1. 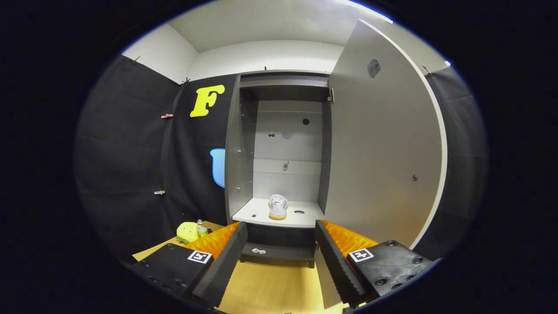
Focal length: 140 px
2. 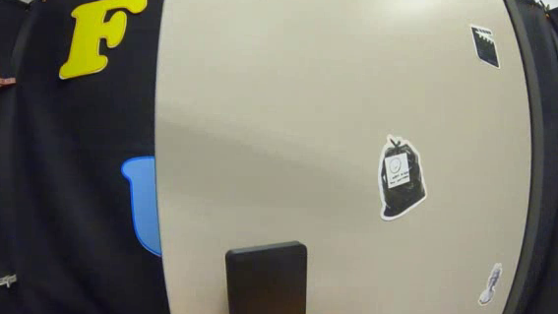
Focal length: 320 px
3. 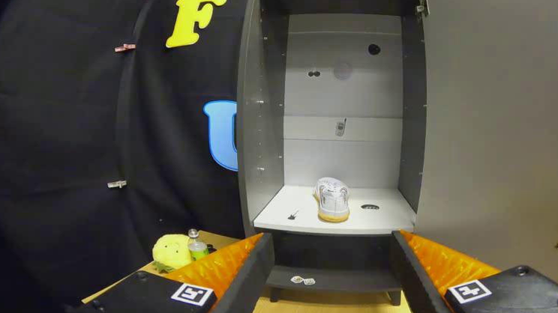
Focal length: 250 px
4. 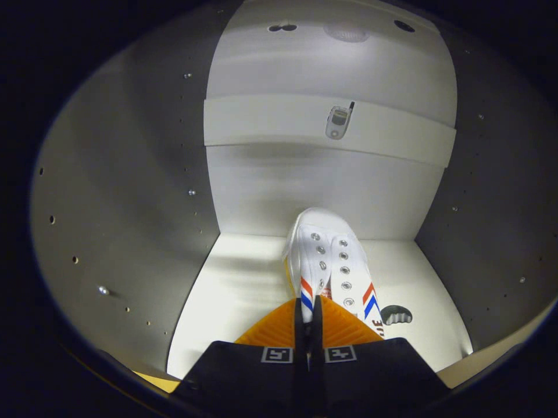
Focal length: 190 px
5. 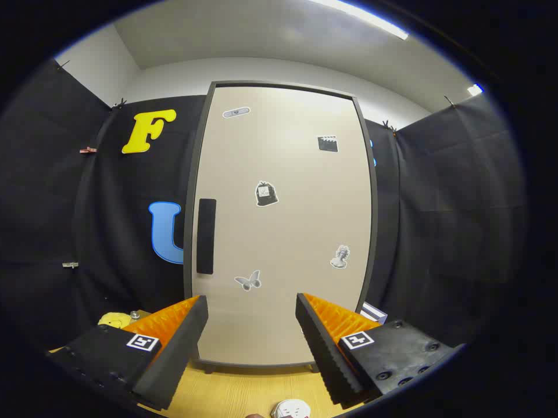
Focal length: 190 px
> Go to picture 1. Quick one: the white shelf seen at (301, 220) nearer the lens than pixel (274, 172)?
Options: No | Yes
Yes
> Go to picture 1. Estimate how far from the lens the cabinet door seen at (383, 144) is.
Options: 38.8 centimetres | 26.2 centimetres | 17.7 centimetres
17.7 centimetres
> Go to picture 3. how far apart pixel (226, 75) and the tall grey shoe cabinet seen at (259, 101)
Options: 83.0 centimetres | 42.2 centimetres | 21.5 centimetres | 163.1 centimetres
42.2 centimetres
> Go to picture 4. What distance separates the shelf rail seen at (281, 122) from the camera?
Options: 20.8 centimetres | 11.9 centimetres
20.8 centimetres
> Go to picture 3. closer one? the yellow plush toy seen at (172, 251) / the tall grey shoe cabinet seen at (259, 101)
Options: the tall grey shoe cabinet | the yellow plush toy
the tall grey shoe cabinet
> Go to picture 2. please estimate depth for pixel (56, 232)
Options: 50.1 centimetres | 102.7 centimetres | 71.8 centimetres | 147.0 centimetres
71.8 centimetres
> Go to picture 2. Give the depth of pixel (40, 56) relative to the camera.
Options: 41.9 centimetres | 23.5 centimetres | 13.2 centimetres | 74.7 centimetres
74.7 centimetres
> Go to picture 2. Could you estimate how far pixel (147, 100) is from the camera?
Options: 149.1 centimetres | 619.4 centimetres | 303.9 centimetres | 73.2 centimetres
73.2 centimetres
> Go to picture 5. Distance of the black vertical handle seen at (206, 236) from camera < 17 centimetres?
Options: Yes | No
No
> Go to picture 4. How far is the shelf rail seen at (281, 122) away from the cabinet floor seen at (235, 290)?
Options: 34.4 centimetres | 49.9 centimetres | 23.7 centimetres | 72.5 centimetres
23.7 centimetres
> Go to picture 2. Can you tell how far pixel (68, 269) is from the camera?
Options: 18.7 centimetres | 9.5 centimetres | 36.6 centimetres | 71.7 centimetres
71.7 centimetres
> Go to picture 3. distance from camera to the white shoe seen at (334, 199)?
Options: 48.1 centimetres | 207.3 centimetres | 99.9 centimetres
48.1 centimetres
